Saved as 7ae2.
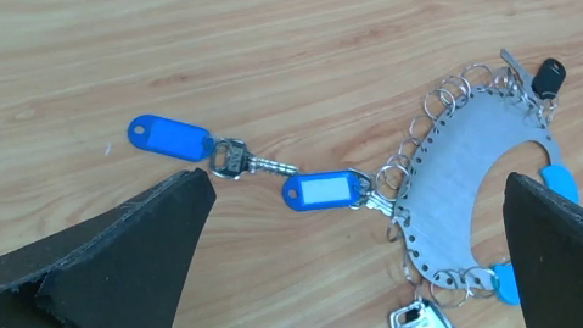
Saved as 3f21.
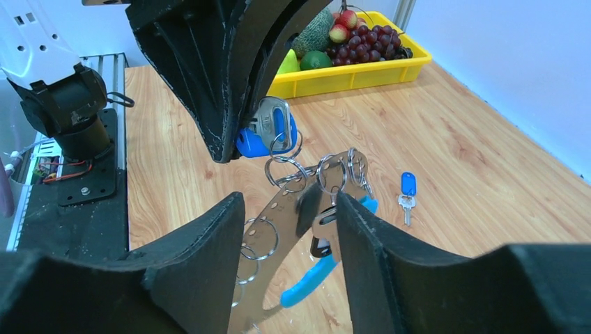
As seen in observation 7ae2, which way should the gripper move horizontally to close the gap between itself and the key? right
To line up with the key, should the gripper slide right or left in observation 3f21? right
